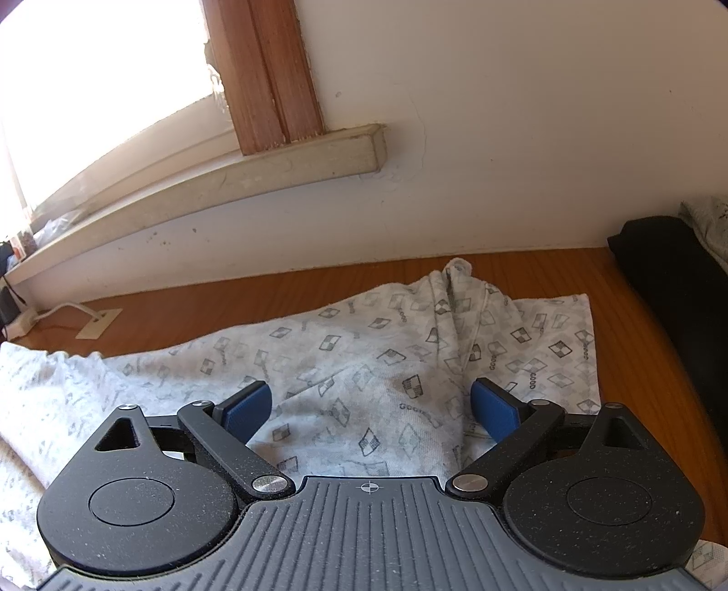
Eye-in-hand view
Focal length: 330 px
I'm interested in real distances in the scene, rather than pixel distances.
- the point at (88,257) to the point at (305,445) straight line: 438 mm.
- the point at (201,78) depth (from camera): 313 mm.
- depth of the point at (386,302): 198 mm.
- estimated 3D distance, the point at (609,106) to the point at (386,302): 233 mm.
